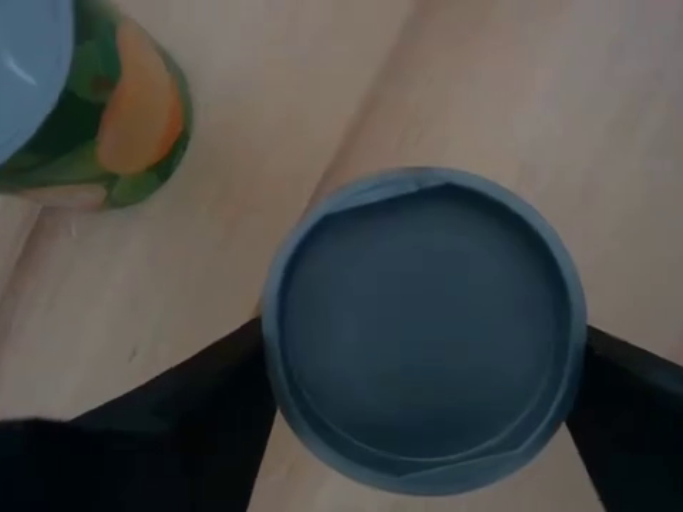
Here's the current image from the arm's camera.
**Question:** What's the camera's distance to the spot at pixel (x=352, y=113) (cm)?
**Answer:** 14.6 centimetres

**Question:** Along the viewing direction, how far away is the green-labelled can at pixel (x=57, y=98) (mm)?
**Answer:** 102 millimetres

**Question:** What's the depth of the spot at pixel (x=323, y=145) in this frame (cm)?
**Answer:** 14.7 centimetres

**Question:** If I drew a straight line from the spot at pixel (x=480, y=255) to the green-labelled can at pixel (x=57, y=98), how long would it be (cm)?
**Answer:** 9.4 centimetres

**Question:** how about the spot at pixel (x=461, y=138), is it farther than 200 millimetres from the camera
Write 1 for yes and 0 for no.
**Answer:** 0

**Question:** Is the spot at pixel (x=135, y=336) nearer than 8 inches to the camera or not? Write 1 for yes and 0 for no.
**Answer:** 1

